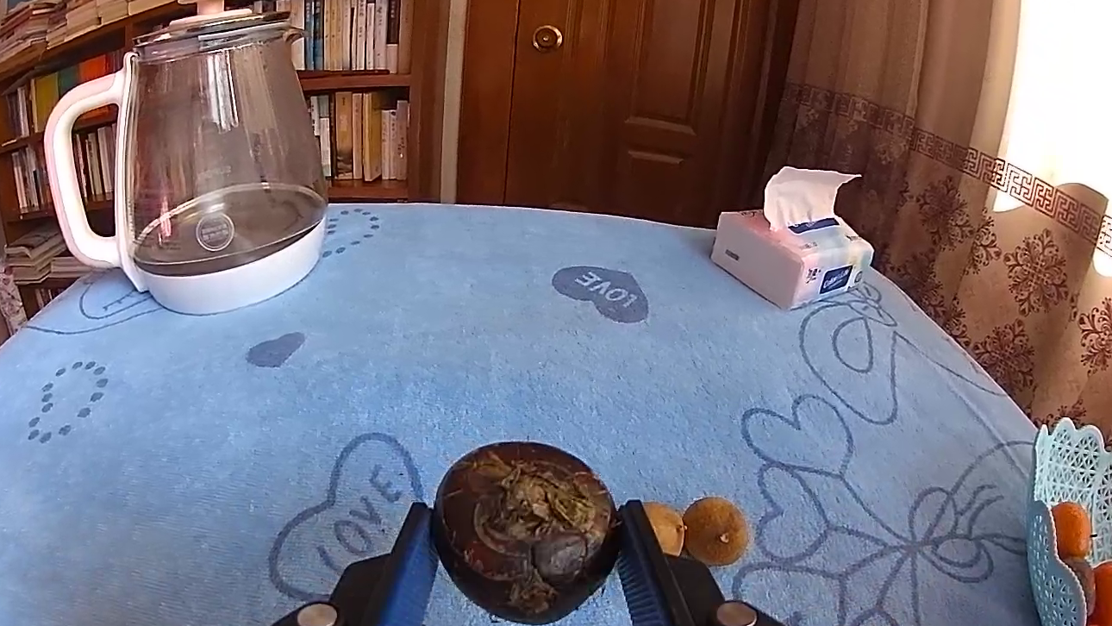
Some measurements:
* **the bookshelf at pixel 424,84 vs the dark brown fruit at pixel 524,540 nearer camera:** The dark brown fruit
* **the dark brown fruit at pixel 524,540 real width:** 41mm
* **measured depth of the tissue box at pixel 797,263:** 347mm
